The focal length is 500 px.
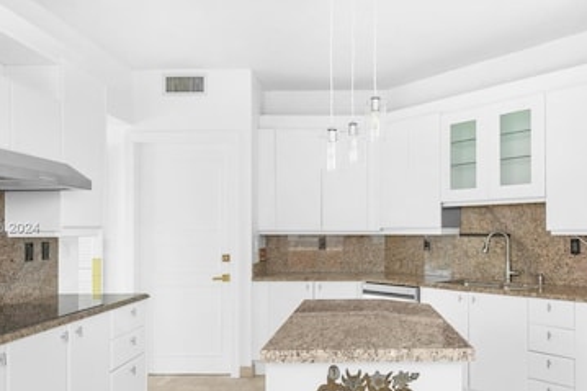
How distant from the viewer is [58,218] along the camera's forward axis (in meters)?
3.16

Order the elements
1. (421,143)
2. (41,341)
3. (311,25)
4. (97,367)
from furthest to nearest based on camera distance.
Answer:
(421,143) → (311,25) → (97,367) → (41,341)

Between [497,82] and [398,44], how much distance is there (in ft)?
3.08

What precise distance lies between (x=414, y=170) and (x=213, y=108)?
1.89 metres

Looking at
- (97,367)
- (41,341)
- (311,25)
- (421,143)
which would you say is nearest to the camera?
(41,341)

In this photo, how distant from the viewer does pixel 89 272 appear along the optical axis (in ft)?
16.2

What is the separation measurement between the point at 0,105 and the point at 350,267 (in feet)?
10.7

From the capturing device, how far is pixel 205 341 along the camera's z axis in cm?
460

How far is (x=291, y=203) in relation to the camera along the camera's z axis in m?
4.82

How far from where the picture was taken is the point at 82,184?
3069 millimetres

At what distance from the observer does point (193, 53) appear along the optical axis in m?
4.32

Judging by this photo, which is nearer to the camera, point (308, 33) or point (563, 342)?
point (563, 342)

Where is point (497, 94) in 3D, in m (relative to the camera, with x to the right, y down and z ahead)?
(1.57, -0.77, 3.74)

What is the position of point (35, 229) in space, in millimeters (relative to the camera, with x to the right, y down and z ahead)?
(-1501, 213, 3163)

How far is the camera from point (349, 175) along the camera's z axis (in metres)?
4.74

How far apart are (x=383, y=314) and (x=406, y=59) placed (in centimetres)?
264

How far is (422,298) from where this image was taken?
3977mm

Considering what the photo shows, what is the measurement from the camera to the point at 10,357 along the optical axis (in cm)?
221

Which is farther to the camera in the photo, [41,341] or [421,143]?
[421,143]

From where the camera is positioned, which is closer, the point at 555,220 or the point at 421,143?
the point at 555,220

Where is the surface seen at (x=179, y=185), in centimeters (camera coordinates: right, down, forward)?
(-101, -8, 472)

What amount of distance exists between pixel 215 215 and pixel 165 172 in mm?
580

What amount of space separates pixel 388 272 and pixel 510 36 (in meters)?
2.39
